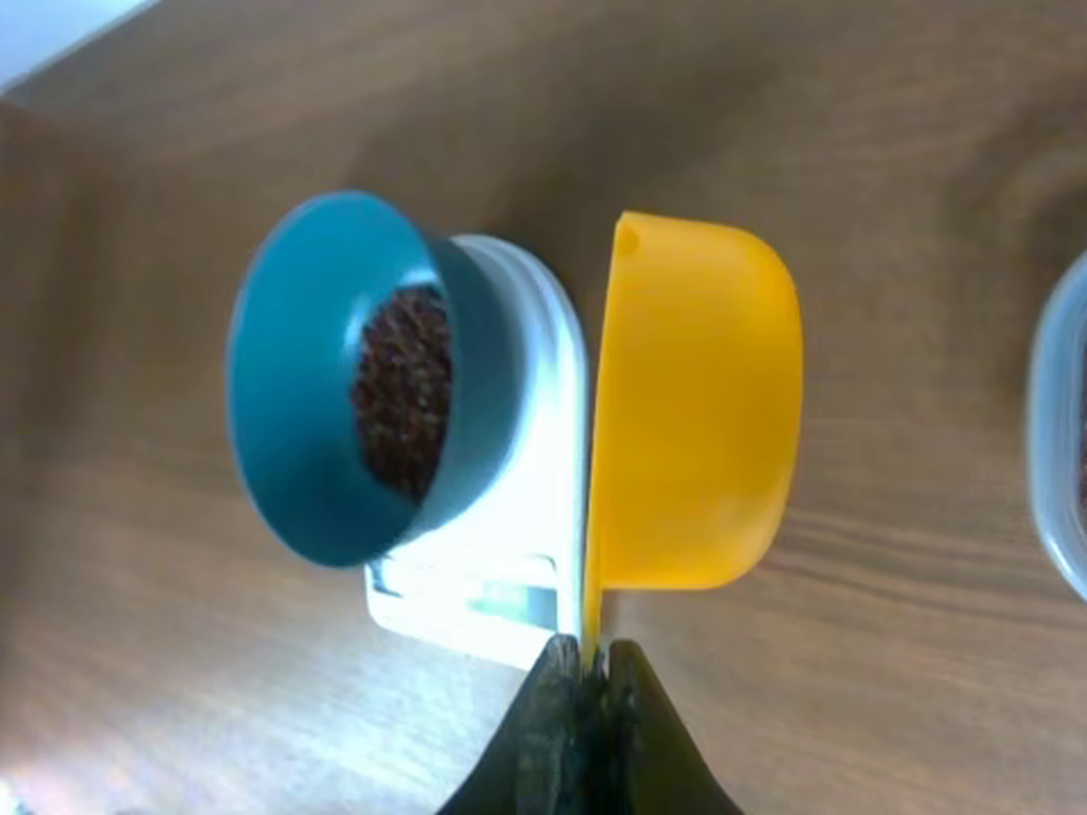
the bowl at (345,250) z-depth (cm) ... 36.6
real distance the bowl at (345,250) to the yellow scoop at (696,404) (cm) ... 31.3
true length of the yellow scoop (cm) ... 5.3
